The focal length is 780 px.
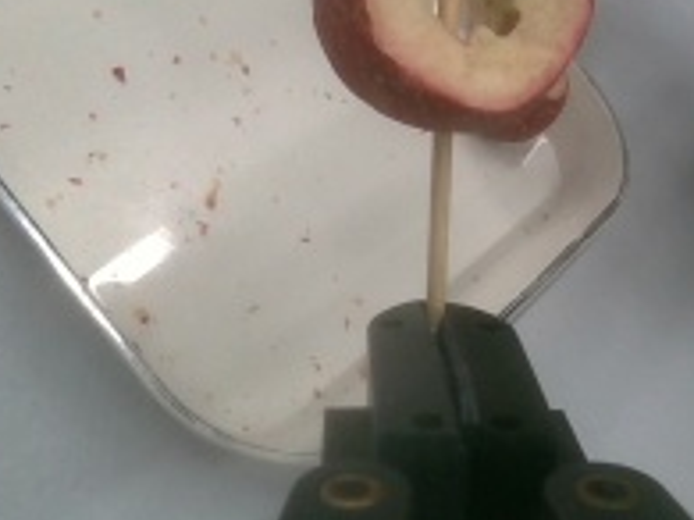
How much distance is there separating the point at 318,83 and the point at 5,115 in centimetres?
7.0

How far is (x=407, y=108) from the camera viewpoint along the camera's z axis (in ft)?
0.25

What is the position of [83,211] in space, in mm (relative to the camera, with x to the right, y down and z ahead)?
(-47, -8, 141)

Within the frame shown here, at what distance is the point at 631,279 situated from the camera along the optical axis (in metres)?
0.21

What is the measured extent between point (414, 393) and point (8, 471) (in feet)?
0.23

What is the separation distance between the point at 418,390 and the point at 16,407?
7.2 cm

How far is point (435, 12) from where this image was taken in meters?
0.07

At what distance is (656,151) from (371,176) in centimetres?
11.5

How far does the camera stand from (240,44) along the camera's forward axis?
177 millimetres

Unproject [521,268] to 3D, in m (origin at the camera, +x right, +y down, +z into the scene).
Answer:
(0.042, 0.002, 0.186)

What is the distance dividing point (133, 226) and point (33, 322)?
2.6 centimetres

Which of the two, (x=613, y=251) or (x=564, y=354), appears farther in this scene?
(x=613, y=251)

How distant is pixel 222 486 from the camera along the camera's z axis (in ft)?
0.44

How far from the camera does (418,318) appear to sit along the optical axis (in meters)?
0.11

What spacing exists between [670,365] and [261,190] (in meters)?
0.12

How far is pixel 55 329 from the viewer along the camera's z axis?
0.433ft

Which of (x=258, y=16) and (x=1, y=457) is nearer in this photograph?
(x=1, y=457)

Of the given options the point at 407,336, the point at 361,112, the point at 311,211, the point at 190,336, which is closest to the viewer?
the point at 407,336

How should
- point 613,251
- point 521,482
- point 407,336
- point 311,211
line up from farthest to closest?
1. point 613,251
2. point 311,211
3. point 407,336
4. point 521,482

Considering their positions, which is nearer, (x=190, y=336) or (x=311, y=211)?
(x=190, y=336)

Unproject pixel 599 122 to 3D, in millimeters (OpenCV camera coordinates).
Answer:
(67, -36, 208)

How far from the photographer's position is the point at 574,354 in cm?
18.9

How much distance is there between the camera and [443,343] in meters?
0.10
